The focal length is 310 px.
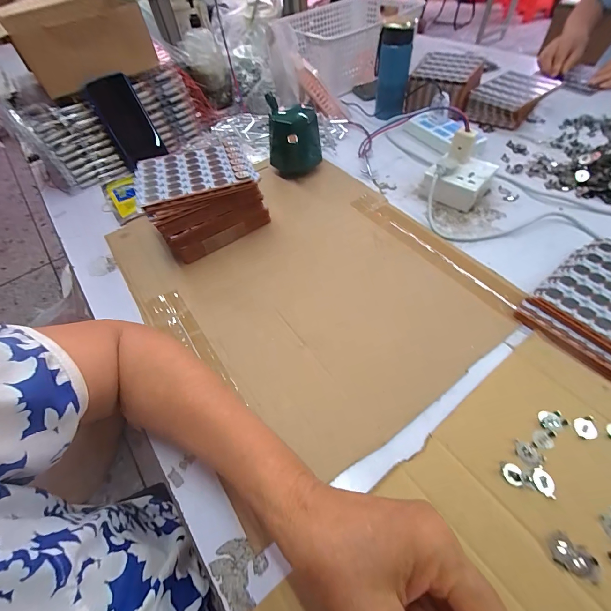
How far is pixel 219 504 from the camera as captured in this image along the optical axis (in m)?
0.28

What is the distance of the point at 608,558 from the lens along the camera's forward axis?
0.777 feet

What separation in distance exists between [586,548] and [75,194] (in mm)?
869

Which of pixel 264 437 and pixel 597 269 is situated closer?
pixel 264 437

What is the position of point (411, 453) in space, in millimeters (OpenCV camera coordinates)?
(101, 141, 291)

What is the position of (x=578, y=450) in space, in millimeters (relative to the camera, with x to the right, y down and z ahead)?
(251, 133, 281)

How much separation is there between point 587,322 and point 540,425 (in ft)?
0.44

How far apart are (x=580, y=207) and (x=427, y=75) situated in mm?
413

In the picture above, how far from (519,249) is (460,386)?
246 mm

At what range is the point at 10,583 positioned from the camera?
0.16 m

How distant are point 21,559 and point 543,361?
1.483ft

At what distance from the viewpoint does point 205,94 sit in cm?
75.3

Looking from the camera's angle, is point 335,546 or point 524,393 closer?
point 335,546

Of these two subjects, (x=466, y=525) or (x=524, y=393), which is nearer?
(x=466, y=525)

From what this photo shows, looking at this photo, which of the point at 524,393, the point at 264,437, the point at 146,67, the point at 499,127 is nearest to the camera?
the point at 264,437

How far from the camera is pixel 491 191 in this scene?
1.713ft

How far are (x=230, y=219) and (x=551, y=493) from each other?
471 mm

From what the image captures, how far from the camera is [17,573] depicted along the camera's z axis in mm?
159

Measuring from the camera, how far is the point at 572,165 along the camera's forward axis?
53.6cm

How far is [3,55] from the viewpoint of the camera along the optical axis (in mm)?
1352

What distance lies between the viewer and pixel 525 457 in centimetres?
28.0

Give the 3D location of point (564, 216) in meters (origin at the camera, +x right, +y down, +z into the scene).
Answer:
(0.400, -0.138, 0.472)

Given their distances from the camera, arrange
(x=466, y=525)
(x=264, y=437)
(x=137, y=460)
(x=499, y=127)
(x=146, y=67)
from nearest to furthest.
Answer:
1. (x=264, y=437)
2. (x=466, y=525)
3. (x=146, y=67)
4. (x=499, y=127)
5. (x=137, y=460)
